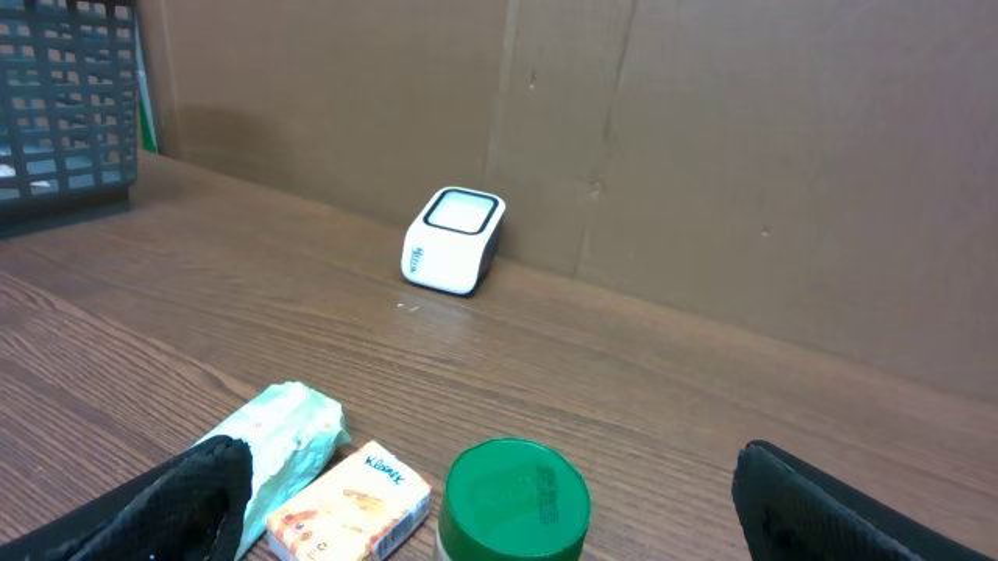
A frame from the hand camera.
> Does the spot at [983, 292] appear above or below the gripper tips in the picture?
Above.
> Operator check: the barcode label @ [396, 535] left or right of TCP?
Left.
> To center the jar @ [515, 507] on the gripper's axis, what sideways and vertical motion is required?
Right: 8 mm, then down: 106 mm.
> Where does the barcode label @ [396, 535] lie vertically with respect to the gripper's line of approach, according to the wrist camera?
Down: 168 mm.
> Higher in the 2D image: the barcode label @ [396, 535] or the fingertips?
The fingertips.
